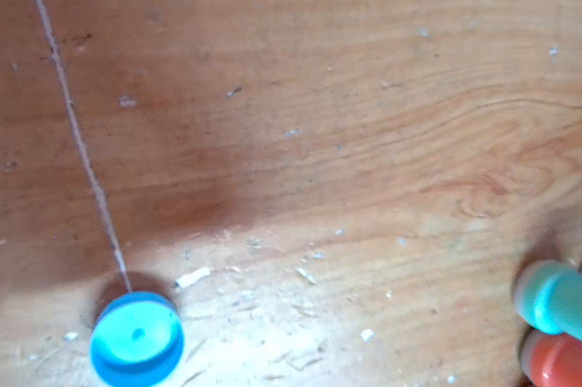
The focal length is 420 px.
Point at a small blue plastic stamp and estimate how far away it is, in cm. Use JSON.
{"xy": [138, 330], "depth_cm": 12.4}
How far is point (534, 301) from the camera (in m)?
0.164
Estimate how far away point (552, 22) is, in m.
0.155
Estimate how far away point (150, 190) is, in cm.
12.1
